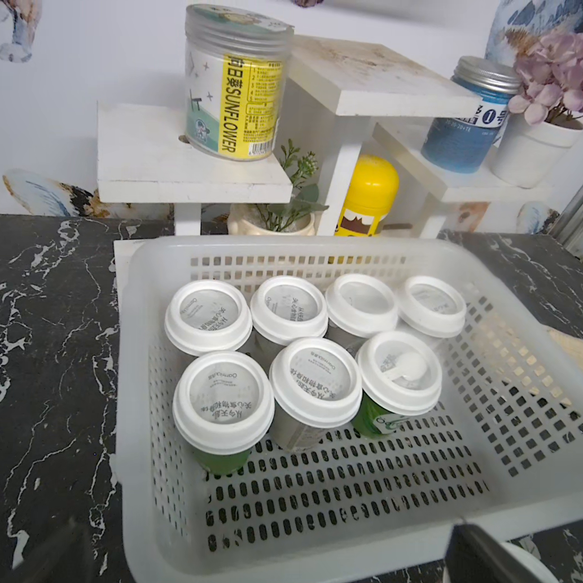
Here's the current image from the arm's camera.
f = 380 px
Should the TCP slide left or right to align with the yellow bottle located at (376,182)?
right

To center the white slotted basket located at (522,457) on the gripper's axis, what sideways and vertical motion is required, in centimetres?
22.4 to the right and 15.9 down

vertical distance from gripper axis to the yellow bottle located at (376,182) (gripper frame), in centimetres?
3.6 up

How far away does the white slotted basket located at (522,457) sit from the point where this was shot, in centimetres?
33.7

